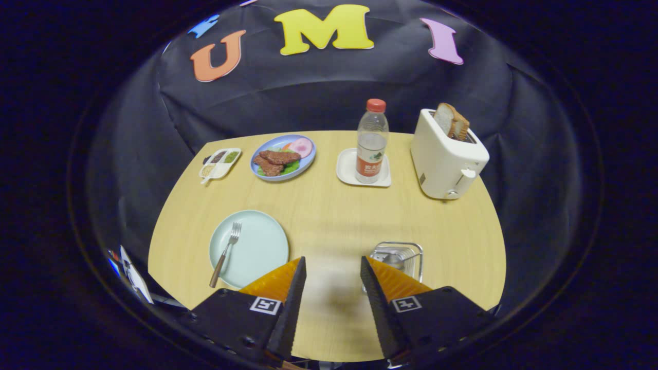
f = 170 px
> what depth is the spot at <404, 208> at
A) 35.9 centimetres B) 11.6 centimetres C) 20.4 centimetres
A
> Tell me whether the spot at <338, 140> is closer to the camera than the spot at <257, 250>.
A) No B) Yes
A
> Camera-to-spot at <228, 280> range?
A) 25.0 centimetres B) 35.2 centimetres C) 17.8 centimetres
A
> How far is the spot at <398, 84> from where the picture was taken?
A) 48.0 centimetres B) 157.5 centimetres C) 106.0 centimetres D) 71.3 centimetres
A
> Estimate the distance between the camera and the spot at <303, 71>.
A) 12.0 centimetres B) 23.9 centimetres C) 6.1 centimetres D) 47.4 centimetres
D
> Depth estimate for the spot at <329, 89>, please.
A) 11.6 centimetres B) 53.9 centimetres C) 25.0 centimetres
B
